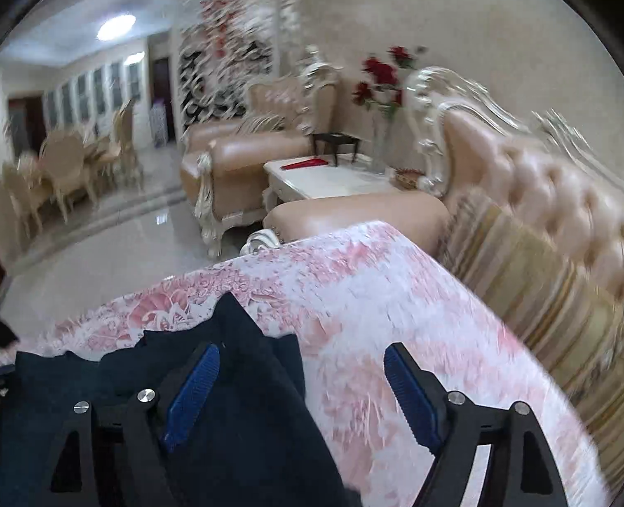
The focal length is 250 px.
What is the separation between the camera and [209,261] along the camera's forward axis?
1.414 m

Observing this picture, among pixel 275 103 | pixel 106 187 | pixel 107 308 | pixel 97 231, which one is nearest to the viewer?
pixel 107 308

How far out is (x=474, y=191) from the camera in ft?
1.684

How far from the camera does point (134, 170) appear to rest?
2.674 m

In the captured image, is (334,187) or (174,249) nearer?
(334,187)

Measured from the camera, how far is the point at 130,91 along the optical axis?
9.633 ft

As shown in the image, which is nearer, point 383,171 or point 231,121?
point 383,171

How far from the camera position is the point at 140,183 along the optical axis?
2.525 m

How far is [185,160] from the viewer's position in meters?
1.466

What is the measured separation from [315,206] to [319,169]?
590 millimetres

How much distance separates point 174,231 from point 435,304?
1839 mm

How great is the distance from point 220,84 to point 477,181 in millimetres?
2073

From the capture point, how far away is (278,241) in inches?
19.55

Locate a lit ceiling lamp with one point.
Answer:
[115, 26]

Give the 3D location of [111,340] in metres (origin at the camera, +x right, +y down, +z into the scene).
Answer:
(-0.219, 0.090, 0.203)

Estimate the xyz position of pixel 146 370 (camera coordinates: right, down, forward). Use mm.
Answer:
(-122, 84, 144)

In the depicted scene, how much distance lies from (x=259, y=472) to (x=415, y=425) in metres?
0.119

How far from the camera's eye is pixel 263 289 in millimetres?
284
